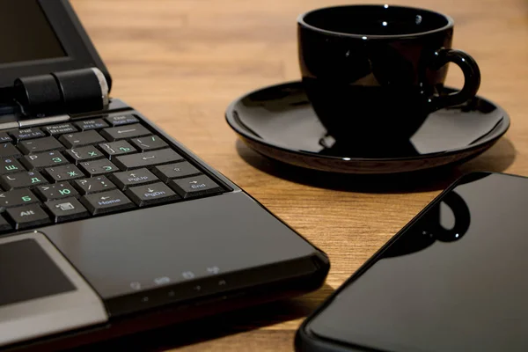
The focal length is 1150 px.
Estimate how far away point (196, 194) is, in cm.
47.0
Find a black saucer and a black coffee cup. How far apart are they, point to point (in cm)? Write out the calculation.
Black saucer: pixel (319, 150), depth ≈ 55.6 cm
Black coffee cup: pixel (378, 70), depth ≈ 53.7 cm
Gap in the image plane ≈ 4.6 cm
Depth gap = 55.6 - 53.7 = 1.9 cm
Straight-line distance = sqrt(gap in the image plane^2 + depth gap^2) = sqrt(4.6^2 + 1.9^2) = 5.0 cm
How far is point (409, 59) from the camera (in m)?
0.534
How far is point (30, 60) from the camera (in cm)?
57.5
